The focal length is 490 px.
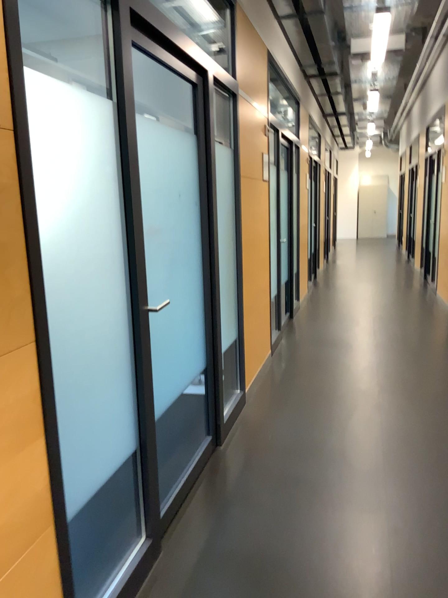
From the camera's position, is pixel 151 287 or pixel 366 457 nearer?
pixel 151 287

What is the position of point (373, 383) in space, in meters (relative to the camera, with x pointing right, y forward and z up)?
(1.14, 3.81, -0.66)

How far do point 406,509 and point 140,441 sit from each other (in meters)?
1.29

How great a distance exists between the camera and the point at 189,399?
140 inches

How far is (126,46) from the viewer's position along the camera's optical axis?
1680mm

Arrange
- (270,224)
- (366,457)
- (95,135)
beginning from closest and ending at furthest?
1. (95,135)
2. (366,457)
3. (270,224)

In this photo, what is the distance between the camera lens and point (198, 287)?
2.66 metres

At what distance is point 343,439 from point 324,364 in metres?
1.36

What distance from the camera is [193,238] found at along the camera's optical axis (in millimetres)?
2561

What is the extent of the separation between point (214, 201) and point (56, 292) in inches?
59.2

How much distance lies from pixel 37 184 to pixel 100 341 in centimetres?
56

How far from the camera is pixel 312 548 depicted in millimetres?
2025

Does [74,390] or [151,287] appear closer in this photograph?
[74,390]

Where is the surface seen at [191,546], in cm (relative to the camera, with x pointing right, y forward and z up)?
(-14, 206, -104)

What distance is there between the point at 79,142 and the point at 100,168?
0.47ft

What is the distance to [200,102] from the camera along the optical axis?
254 cm

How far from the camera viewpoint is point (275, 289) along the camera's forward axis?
183 inches

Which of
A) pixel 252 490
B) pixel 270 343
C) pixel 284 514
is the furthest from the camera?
pixel 270 343

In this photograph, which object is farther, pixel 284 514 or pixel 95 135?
pixel 284 514

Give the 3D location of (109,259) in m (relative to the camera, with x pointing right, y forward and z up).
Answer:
(-0.39, 1.67, 0.13)

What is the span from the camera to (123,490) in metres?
2.45

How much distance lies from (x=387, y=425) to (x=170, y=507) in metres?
1.52

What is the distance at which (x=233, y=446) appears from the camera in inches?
114
